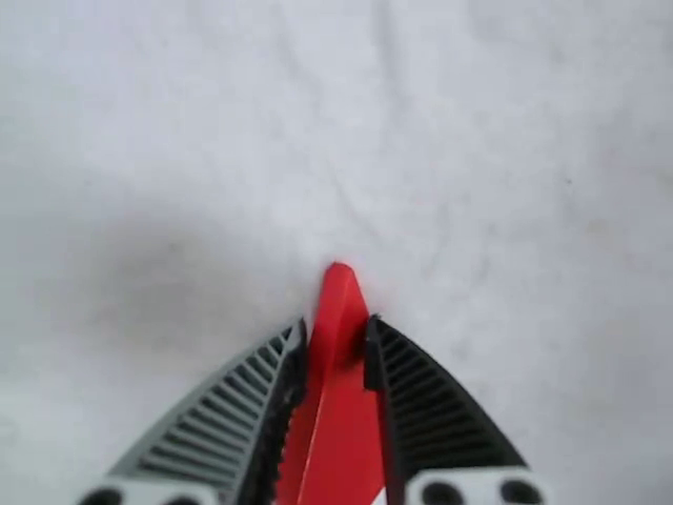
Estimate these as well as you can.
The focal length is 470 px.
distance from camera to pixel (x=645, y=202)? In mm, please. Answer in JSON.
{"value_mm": 112}

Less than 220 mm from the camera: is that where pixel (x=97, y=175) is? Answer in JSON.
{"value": true}

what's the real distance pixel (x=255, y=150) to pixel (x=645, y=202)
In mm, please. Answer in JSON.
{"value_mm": 91}

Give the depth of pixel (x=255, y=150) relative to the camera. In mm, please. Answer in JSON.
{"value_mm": 102}

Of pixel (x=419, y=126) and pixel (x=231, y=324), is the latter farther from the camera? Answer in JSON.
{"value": true}

